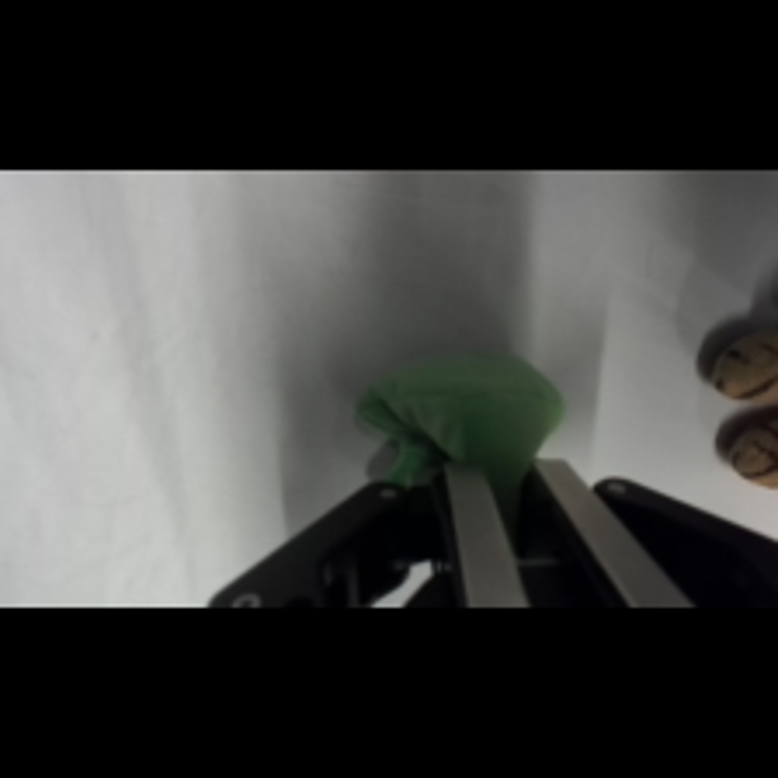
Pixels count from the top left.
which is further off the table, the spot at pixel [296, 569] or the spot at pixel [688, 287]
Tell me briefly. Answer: The spot at pixel [296, 569] is higher.
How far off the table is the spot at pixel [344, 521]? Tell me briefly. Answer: Its height is 0.083 m.
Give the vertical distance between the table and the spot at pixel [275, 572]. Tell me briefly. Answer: Its height is 0.099 m.
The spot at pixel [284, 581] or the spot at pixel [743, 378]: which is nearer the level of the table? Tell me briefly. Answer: It's the spot at pixel [743, 378].
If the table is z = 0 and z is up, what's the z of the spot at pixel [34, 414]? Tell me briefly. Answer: It's 0.000 m up.
